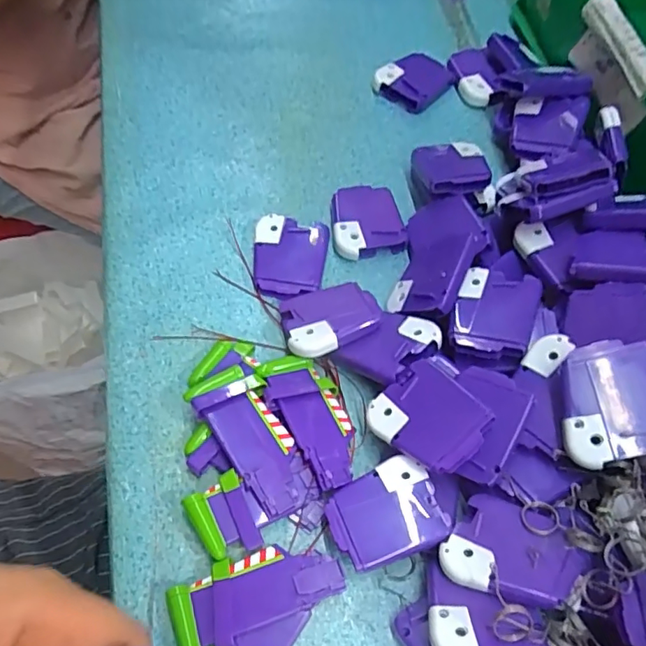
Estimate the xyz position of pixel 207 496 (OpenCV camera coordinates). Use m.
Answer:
(-0.065, 0.098, 0.286)

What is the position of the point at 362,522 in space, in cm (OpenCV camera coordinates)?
(2.1, 10.8, 27.2)

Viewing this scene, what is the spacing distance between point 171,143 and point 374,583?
0.358 metres

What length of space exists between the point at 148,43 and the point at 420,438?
16.88 inches

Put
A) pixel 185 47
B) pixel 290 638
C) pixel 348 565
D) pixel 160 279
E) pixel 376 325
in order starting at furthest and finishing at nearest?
pixel 185 47
pixel 160 279
pixel 376 325
pixel 348 565
pixel 290 638

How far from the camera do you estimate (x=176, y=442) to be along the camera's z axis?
0.312 metres

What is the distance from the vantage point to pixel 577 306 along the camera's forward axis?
323 millimetres

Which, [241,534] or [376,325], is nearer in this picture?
[241,534]

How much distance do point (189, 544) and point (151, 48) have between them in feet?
1.405

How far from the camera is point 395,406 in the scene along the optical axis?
0.305 m

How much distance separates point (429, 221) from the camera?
1.303 feet

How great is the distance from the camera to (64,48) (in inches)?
26.71

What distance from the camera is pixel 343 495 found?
284 mm

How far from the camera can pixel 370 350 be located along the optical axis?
339 mm

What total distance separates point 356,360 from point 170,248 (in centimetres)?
15.9

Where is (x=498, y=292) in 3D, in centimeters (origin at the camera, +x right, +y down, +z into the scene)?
(10.8, -1.6, 33.9)

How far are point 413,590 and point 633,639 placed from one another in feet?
0.347

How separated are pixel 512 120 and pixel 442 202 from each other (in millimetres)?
114

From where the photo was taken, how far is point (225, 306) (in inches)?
14.50

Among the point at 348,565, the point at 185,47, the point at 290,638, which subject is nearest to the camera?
the point at 290,638

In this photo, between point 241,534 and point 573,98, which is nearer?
point 241,534

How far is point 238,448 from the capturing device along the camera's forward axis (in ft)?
0.966
